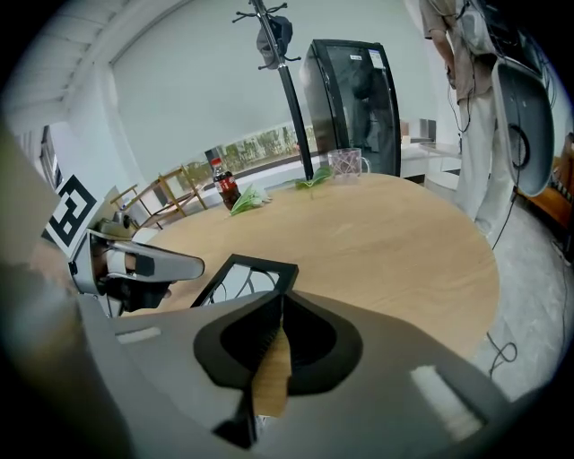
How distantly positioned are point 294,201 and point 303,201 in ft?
0.08

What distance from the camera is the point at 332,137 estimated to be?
575 millimetres

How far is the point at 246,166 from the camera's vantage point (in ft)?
3.92

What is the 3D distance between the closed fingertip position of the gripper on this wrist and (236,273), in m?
0.09

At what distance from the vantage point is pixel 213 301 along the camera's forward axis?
0.14 m

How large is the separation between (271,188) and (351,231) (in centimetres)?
88.9

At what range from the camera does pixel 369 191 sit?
27.3 centimetres

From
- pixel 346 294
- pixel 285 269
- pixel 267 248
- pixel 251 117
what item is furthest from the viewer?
pixel 251 117

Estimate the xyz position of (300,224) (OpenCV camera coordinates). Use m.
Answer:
(0.026, 0.002, 0.242)

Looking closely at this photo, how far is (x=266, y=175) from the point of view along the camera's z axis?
3.245ft

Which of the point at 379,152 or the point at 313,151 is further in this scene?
the point at 313,151

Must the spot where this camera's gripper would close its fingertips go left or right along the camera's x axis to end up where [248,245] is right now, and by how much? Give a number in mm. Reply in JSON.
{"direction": "left", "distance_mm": 57}

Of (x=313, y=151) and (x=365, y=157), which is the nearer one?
(x=365, y=157)

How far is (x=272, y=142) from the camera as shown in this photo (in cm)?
108.1

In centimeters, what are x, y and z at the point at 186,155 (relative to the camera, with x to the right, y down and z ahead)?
(-88.9, -60.6, 97.8)

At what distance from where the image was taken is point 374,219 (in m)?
0.20

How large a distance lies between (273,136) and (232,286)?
4.002 feet

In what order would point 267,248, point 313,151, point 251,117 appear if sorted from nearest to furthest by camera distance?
point 267,248 → point 251,117 → point 313,151

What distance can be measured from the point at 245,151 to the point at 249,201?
100.3 cm

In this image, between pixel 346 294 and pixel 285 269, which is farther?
pixel 285 269

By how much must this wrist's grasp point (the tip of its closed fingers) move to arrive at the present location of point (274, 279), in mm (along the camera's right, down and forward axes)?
(-5, 12, 43)

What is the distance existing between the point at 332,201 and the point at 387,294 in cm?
21.0

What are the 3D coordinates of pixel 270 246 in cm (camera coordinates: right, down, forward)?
(-2.4, 3.8, 21.3)

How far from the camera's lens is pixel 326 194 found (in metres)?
0.32

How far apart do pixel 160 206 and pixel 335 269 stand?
201.1 centimetres

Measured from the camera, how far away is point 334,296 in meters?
0.12

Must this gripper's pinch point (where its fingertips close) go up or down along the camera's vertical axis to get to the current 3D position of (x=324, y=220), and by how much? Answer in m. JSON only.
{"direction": "up", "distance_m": 0.057}
